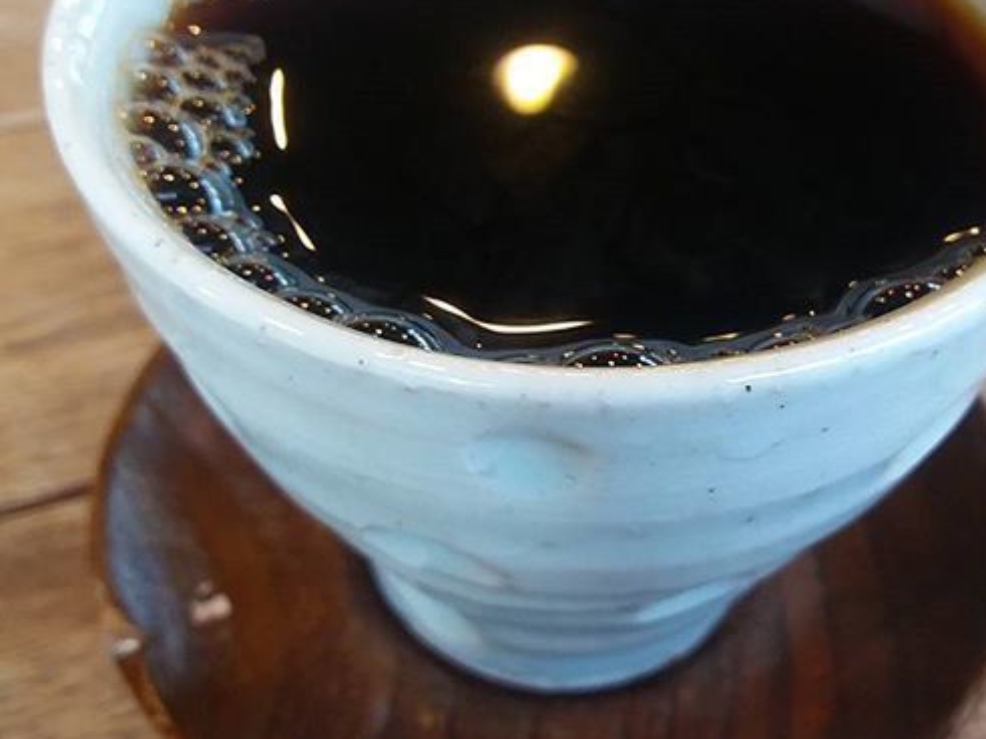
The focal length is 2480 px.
In this picture, how far from the camera is the cup base at (549, 659)? Tell me briefly. Roughly 298 millimeters from the viewpoint.
Which of the surface at (23, 392) and the cup rim is at the greater distance from the camera? Answer in a sentence. The surface at (23, 392) lies farther out.
For the surface at (462, 125) and the surface at (810, 474), how much farther from the camera is the first? Answer in a sentence. The surface at (462, 125) is farther by 60 millimeters.
Work out how far the cup rim at (549, 374) is from the cup base at (549, 659). Tell me briefly. Somewhere around 71 millimeters.
